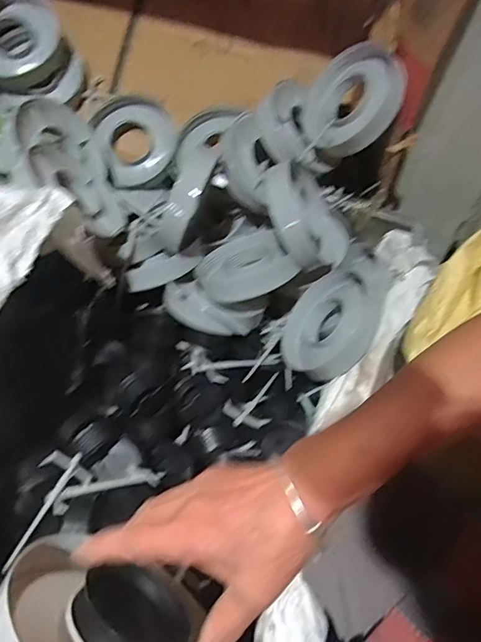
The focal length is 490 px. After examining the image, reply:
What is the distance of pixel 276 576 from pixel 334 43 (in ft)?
2.88

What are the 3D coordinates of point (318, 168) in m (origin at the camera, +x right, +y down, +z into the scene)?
(0.120, -0.235, 0.755)

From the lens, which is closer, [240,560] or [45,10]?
[240,560]

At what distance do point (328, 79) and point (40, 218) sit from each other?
20.32 inches

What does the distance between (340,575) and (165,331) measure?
1.335 feet

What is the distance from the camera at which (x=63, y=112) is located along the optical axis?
2.453 ft

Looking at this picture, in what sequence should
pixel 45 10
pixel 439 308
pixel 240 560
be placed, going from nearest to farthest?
1. pixel 240 560
2. pixel 439 308
3. pixel 45 10

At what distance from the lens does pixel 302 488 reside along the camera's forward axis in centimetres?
28.4

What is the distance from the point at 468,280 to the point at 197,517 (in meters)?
0.44

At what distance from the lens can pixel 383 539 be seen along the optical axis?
1.196 feet

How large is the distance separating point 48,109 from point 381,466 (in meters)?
0.69

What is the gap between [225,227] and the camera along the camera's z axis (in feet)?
2.71

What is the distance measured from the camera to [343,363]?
2.119ft

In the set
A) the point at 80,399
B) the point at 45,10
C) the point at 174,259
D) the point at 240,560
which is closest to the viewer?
the point at 240,560

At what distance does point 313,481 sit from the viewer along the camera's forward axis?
28.4 cm

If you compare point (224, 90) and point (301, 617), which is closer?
point (301, 617)

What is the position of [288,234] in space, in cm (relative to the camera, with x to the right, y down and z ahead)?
(6.5, -11.7, 66.0)

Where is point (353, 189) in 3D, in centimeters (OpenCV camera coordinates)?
(19.8, -22.9, 85.3)

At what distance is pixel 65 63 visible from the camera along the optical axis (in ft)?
2.85

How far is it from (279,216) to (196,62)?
433mm

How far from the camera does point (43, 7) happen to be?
817 millimetres

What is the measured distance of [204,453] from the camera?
627 mm

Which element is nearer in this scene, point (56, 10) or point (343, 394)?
point (343, 394)
